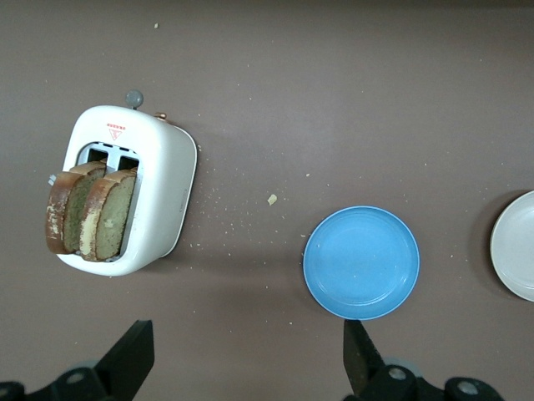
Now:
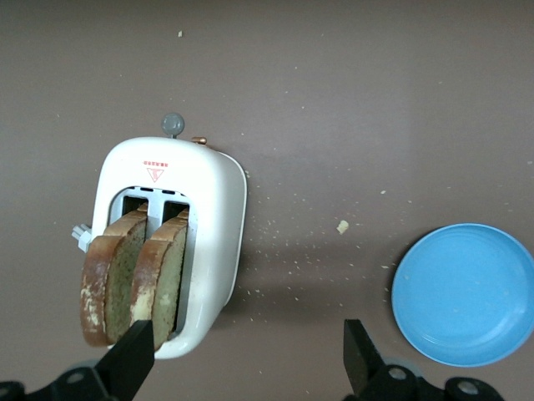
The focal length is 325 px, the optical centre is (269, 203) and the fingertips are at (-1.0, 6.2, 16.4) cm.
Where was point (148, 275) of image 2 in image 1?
[97, 201]
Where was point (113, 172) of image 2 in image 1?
[83, 129]
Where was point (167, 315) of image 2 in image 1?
[111, 238]
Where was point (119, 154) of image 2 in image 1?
[89, 116]
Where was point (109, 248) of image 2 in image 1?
[71, 180]
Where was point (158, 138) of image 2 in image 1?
[121, 107]
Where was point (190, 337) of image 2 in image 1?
[129, 261]
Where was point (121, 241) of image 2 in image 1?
[81, 177]
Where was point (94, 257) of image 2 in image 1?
[59, 185]
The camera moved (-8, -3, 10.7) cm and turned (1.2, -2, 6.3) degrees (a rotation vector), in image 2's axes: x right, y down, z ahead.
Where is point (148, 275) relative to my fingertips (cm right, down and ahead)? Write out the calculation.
Same point in image 1: (97, 201)
Lens distortion: small
Without the rotation = (97, 201) rotated by (-1.2, 2, -6.3) degrees = (112, 226)
Parallax in y = 226 - 275 = -49 px
Pixels from centre = 226 - 203 = 23 px
Depth = (focal length * move down - pixels from centre * move ahead) / parallax = (325 * (-3) - 23 * 10.7) / (-49) = (-975 - 246.1) / (-49) = -1221.1 / (-49) = 24.9 cm
Right of the camera = (x - centre x) * depth / focal length = (148 - 269) * 24.9 / 325 = -9.3 cm
Down from the camera = (y - centre y) * depth / focal length = (275 - 203) * 24.9 / 325 = 5.5 cm
Offset = (right, down, depth) - fingertips = (-9.3, 5.5, 24.9) - (-1.0, 6.2, 16.4) = (-8.3, -0.7, 8.5) cm
Would the fingertips close on that exact spot? no
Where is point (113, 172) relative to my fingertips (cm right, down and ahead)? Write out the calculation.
Same point in image 1: (83, 129)
Lens distortion: small, but there's too little parallax to triangulate reliably
Depth by eye: about 31.1 cm
Right of the camera = (x - centre x) * depth / focal length = (113 - 269) * 31.1 / 325 = -14.9 cm
Down from the camera = (y - centre y) * depth / focal length = (172 - 203) * 31.1 / 325 = -3.0 cm
Offset = (right, down, depth) - fingertips = (-14.9, -3.0, 31.1) - (-1.0, 6.2, 16.4) = (-13.9, -9.2, 14.7) cm
Would the fingertips close on that exact spot? no
